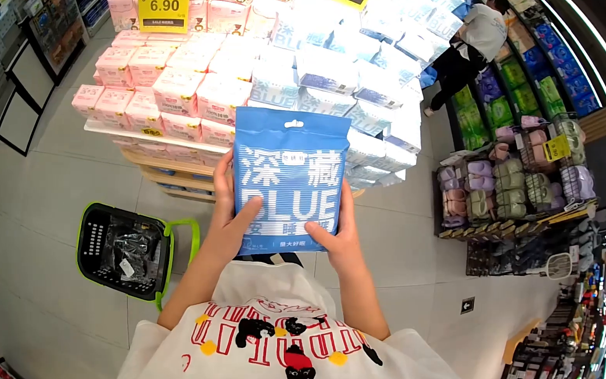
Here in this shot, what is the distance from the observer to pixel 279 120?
29.3 cm

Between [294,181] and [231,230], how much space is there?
0.323ft

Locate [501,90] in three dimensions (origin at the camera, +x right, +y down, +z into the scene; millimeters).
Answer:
(1953, -1000, 1587)

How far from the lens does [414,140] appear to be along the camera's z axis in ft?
1.963

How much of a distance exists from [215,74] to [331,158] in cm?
33.3

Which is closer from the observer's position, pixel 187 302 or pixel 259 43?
pixel 187 302

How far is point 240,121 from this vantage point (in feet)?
0.921

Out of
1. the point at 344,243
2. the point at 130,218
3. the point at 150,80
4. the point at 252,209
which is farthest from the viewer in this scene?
the point at 130,218

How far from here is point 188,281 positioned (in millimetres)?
298

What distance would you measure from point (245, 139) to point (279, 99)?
10.26 inches

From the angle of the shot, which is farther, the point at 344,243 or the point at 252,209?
the point at 344,243

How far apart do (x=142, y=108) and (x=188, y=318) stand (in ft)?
1.492

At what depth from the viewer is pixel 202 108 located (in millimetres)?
447

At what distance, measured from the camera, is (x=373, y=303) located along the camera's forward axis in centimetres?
35.8

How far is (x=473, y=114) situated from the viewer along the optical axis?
203.9 centimetres

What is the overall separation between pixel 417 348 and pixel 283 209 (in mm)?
296

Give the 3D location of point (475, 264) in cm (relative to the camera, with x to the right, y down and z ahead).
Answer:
(165.7, 70.0, 177.8)

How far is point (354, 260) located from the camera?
1.080ft

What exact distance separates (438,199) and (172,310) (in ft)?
7.189

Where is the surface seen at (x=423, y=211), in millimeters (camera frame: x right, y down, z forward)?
(1080, 190, 1952)

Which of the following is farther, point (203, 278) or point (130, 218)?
point (130, 218)

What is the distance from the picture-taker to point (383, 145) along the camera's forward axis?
60.3 centimetres

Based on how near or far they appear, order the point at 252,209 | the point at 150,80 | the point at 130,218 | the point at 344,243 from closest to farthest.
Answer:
1. the point at 252,209
2. the point at 344,243
3. the point at 150,80
4. the point at 130,218
